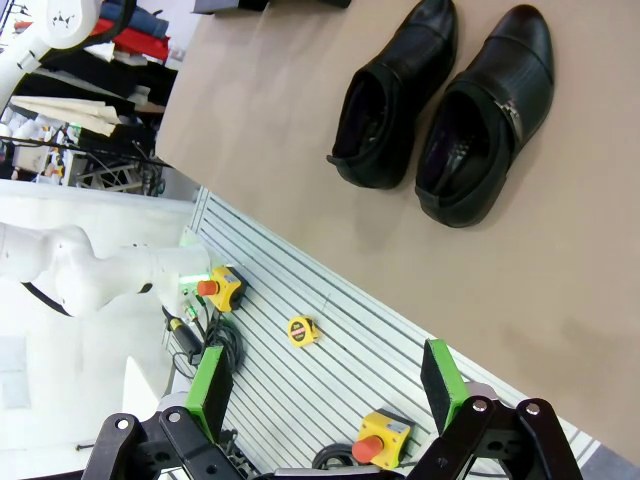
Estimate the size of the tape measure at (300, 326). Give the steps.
Physical size ~ 5.8 cm
Opposite edges: (296, 316), (307, 344)
Size in the image = sqrt((307 - 296)**2 + (344 - 316)**2) = 30 px
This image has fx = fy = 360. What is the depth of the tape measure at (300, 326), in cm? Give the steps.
Distance = focal length * physical size / size in the image = 360 * 5.8 / 30 = 69.6 cm
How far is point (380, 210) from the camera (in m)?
0.451
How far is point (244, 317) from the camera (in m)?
0.828
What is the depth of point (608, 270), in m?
0.275
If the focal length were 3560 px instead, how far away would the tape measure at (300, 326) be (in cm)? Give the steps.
Distance = focal length * physical size / size in the image = 3560 * 5.8 / 30 = 688.3 cm
